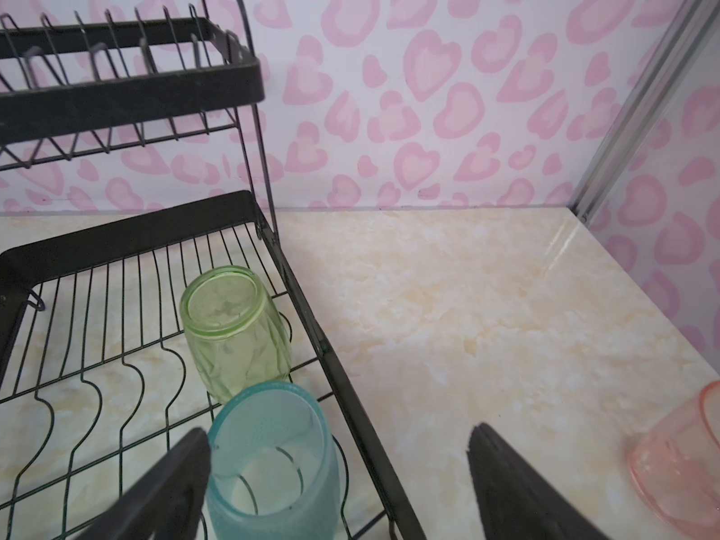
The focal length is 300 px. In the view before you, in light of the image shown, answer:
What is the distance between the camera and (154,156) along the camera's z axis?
1.484 feet

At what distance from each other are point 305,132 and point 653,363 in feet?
1.62

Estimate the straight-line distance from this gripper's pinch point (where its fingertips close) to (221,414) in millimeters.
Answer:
78

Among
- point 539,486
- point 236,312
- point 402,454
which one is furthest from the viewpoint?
point 402,454

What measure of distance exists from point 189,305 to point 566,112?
1.794 ft

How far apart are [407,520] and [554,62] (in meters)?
0.52

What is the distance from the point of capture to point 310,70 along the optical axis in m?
0.40

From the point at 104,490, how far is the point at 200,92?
0.28 m

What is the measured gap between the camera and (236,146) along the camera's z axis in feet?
1.49

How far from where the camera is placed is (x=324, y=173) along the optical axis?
1.627 ft

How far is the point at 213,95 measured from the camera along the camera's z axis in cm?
15.0

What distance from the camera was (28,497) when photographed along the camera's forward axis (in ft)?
0.69

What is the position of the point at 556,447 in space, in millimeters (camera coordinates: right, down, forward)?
(170, 144, 278)

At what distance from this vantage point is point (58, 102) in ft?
0.40

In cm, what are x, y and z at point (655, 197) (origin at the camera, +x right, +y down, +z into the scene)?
(41.1, -9.5, 46.1)

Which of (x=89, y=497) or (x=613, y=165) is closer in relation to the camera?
(x=89, y=497)

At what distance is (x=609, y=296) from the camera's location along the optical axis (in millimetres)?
403

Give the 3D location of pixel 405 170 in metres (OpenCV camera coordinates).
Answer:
(0.071, -0.152, 0.504)

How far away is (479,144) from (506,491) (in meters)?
0.49

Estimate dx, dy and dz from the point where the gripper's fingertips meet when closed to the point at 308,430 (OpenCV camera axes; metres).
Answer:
(-0.020, 0.027, 0.060)

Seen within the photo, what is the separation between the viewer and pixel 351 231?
1.531 ft

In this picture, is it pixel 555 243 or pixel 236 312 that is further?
pixel 555 243

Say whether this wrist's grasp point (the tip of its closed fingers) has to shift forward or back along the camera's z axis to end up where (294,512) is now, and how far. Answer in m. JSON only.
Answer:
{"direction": "forward", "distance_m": 0.027}

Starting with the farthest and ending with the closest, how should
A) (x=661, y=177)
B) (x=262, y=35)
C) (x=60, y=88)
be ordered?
1. (x=661, y=177)
2. (x=262, y=35)
3. (x=60, y=88)

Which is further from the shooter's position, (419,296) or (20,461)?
(419,296)

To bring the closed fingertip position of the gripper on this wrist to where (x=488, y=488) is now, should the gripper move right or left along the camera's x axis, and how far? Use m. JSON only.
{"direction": "right", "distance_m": 0.042}

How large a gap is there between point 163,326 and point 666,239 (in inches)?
25.85
